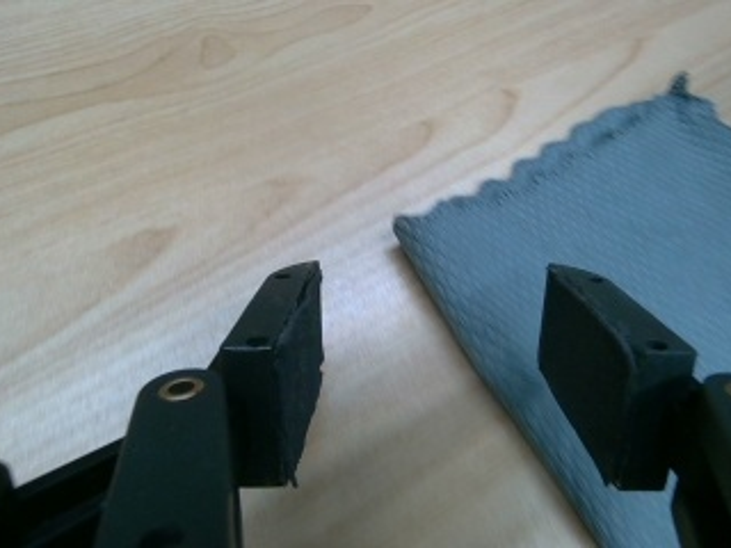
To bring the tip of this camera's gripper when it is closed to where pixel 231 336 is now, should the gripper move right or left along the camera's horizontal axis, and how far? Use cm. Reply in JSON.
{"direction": "left", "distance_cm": 3.3}

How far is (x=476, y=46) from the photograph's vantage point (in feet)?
0.574

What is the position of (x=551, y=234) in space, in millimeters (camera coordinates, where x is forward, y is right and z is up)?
(140, 53, 11)

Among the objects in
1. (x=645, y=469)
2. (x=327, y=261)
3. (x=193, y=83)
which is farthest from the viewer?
(x=193, y=83)

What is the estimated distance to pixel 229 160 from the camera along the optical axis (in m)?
0.143

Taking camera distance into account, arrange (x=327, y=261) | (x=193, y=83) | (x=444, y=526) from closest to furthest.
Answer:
(x=444, y=526) < (x=327, y=261) < (x=193, y=83)

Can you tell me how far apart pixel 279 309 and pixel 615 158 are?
128mm

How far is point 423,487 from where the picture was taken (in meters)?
0.107

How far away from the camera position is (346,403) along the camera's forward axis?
114 mm

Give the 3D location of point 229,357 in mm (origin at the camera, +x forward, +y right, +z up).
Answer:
(70, -19, -12)

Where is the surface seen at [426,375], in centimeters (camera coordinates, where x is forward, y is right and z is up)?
(11.8, 1.5, -2.4)

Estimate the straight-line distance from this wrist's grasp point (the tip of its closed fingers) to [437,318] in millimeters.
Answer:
14

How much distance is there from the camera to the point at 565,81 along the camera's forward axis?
0.170 metres

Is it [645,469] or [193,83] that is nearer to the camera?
[645,469]

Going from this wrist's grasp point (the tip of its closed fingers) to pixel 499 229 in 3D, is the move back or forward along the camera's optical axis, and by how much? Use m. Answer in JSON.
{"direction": "forward", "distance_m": 0.026}

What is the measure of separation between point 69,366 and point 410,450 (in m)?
0.079

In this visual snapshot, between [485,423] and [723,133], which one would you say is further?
[723,133]

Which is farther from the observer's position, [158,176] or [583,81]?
[583,81]

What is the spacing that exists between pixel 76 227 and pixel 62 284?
0.64 inches

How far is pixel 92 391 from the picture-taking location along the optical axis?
0.111 metres

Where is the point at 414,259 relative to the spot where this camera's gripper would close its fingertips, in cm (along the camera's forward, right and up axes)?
(1.8, -0.1, 1.2)

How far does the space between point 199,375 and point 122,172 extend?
0.300ft

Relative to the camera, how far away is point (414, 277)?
0.428 ft

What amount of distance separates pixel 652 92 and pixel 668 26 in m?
0.043

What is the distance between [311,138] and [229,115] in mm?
26

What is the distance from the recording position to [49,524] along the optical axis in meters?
0.060

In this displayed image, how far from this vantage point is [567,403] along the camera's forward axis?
85 millimetres
